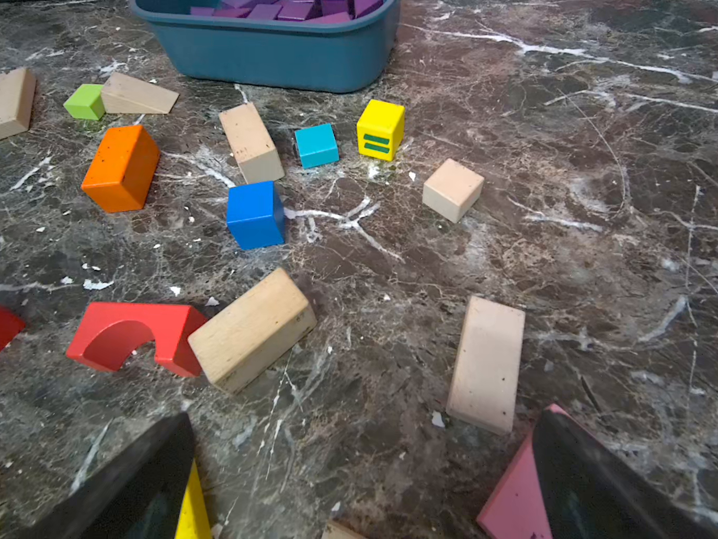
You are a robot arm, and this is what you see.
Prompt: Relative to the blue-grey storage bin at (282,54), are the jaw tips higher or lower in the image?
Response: lower

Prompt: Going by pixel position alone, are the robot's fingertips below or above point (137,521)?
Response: above

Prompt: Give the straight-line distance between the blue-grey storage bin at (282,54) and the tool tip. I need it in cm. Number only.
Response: 29.0

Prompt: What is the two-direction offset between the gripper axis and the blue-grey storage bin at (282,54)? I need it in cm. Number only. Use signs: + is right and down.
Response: -6.6, -8.3

